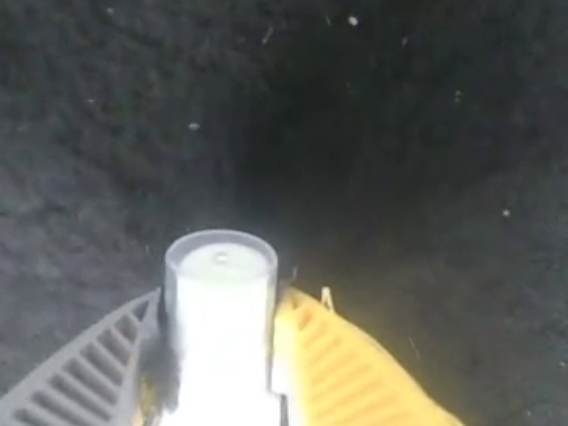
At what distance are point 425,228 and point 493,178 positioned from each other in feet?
0.05

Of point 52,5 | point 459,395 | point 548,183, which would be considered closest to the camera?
point 52,5

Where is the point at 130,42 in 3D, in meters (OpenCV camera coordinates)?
(-0.026, -0.029, 0.121)

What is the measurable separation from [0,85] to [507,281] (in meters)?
0.11

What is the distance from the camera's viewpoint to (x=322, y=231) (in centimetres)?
14.2

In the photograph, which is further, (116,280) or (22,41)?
(116,280)

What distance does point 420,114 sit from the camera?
131mm

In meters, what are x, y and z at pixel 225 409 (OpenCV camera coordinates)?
(-0.010, 0.034, 0.123)

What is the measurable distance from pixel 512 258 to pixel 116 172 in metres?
0.08

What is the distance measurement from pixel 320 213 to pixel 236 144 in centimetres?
2.2

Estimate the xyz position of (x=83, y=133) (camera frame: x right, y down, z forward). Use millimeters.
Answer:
(-36, -14, 128)

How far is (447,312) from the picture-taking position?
155 mm

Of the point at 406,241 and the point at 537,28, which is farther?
the point at 406,241

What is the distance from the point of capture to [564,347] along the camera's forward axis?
16.3 cm

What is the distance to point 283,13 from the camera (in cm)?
12.0

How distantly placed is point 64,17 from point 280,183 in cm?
4.8

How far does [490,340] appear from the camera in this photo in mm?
160

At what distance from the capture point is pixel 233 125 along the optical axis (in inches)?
5.09

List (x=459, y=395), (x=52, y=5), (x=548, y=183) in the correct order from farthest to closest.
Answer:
(x=459, y=395) > (x=548, y=183) > (x=52, y=5)

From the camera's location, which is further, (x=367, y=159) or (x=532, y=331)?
(x=532, y=331)

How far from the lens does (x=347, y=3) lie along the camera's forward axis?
0.12 m

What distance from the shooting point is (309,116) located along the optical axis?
0.424 feet

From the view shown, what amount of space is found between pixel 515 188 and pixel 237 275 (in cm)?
5.9
